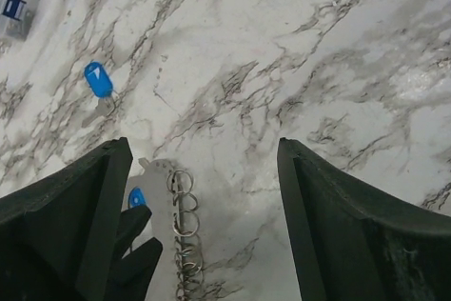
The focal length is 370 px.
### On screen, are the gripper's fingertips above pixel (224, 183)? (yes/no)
Yes.

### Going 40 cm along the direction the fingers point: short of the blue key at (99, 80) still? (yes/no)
No.

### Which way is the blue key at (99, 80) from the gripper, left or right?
Left.

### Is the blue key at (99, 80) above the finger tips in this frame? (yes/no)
Yes.

